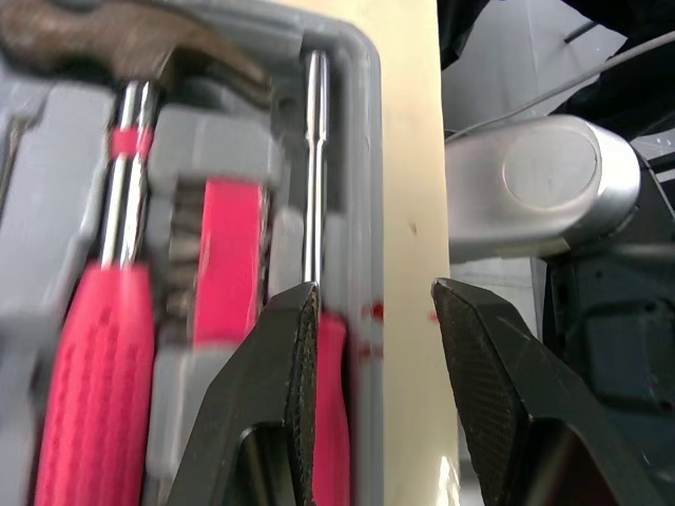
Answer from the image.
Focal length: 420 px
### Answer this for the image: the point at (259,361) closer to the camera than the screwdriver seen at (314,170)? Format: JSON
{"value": true}

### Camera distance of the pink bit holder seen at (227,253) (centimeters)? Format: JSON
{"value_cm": 11.3}

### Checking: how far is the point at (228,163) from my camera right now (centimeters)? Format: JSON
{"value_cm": 11.9}

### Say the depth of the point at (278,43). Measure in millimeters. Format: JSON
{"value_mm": 133}

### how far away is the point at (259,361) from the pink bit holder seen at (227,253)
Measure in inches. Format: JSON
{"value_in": 2.0}

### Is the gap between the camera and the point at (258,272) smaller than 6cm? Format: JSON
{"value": false}

